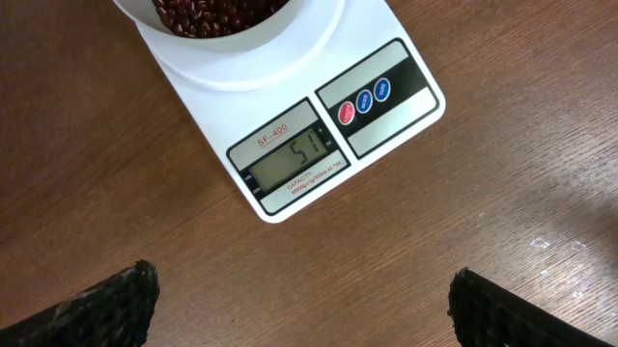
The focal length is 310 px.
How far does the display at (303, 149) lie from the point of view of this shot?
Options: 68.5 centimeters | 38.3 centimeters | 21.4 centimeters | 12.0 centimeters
21.4 centimeters
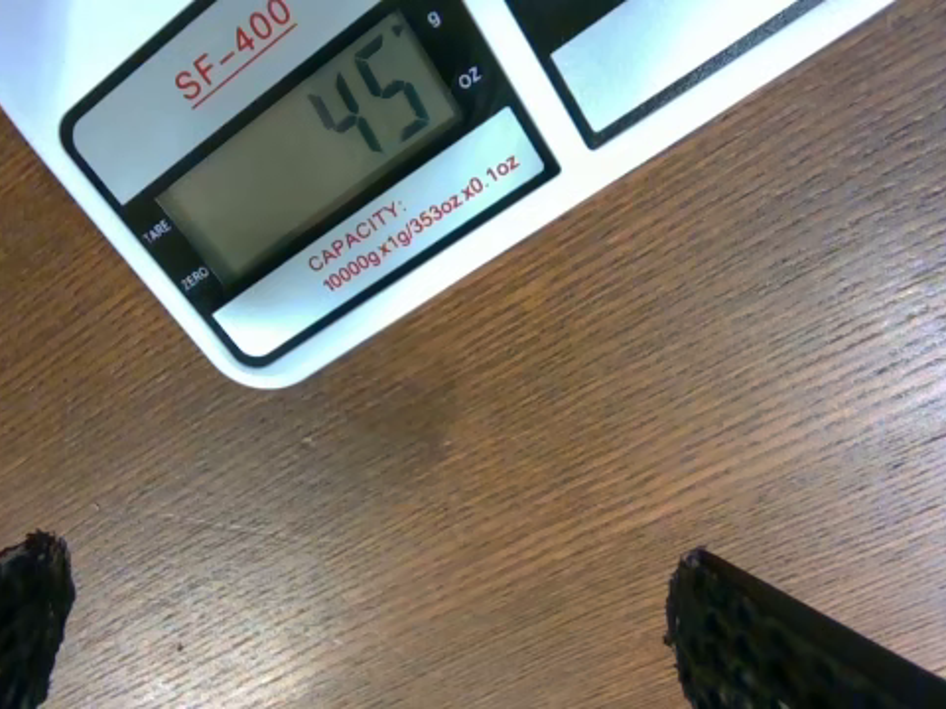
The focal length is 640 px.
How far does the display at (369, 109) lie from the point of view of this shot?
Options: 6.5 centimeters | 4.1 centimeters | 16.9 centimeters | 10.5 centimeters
10.5 centimeters
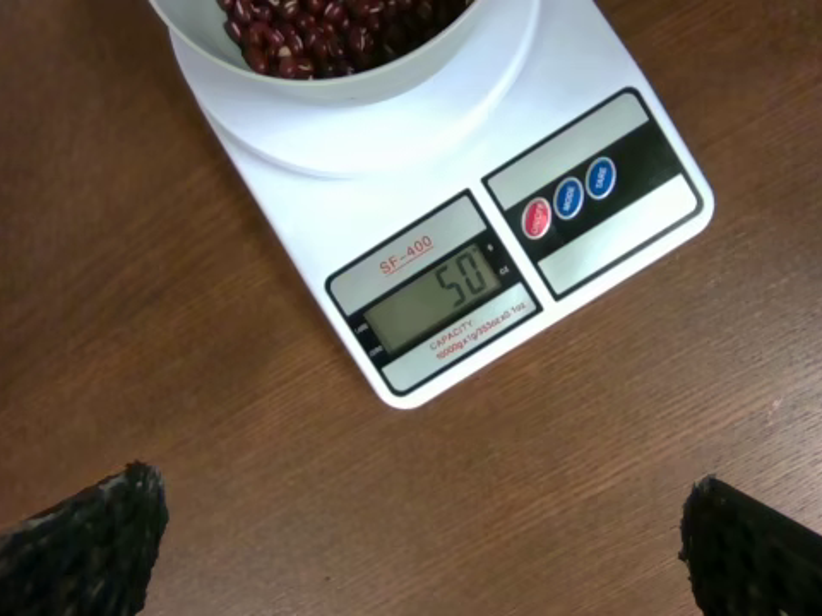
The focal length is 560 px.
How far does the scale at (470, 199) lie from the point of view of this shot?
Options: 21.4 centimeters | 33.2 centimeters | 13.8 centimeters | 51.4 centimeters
21.4 centimeters
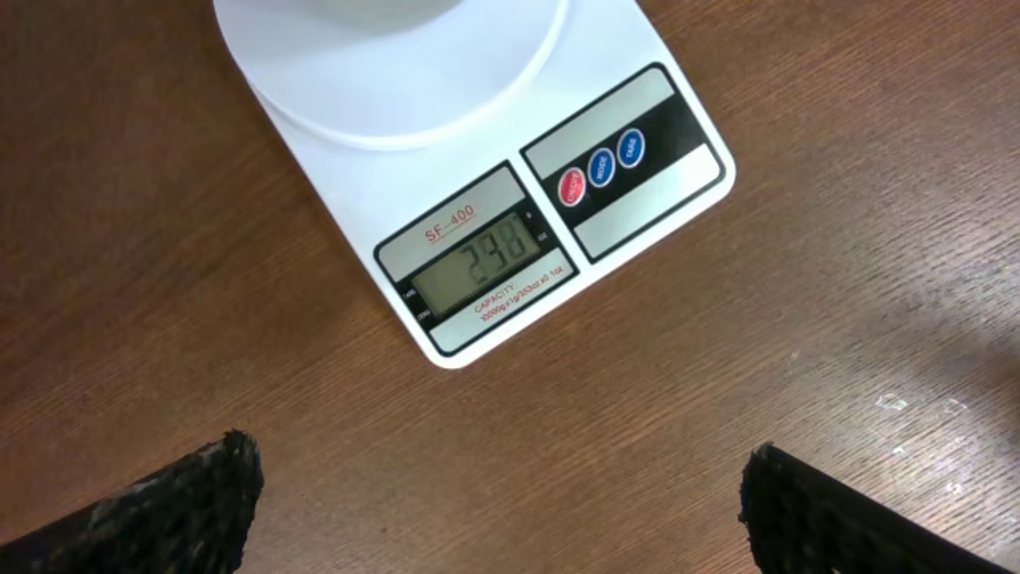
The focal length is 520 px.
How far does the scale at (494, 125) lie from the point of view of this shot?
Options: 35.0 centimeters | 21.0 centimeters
21.0 centimeters
